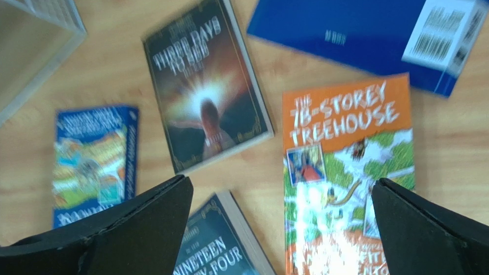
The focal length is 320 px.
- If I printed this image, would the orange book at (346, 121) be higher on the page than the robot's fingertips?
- Yes.
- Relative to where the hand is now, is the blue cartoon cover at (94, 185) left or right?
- Left.
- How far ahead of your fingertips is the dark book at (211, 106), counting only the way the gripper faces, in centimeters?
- 20.4 centimeters.
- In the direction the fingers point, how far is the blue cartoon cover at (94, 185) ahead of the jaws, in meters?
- 0.152 meters.
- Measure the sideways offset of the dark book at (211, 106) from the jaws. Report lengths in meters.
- Left: 0.085 meters.
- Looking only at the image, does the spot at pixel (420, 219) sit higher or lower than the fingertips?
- Lower.
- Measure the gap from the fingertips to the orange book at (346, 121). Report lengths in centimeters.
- 17.9 centimeters.
